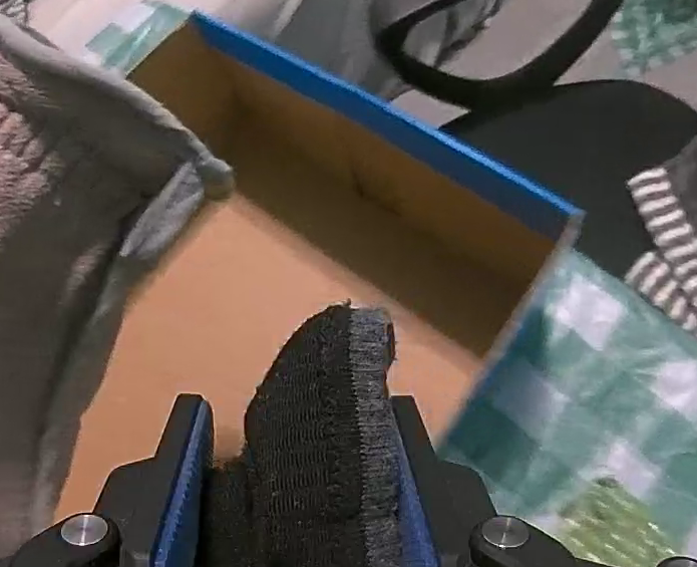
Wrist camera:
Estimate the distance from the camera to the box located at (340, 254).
0.359 metres

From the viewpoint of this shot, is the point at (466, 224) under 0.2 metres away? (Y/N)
N

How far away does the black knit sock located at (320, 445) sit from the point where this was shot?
0.099 metres

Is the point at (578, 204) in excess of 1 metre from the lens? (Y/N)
N

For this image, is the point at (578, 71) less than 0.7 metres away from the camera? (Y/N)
N

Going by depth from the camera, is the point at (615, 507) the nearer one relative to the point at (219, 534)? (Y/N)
N

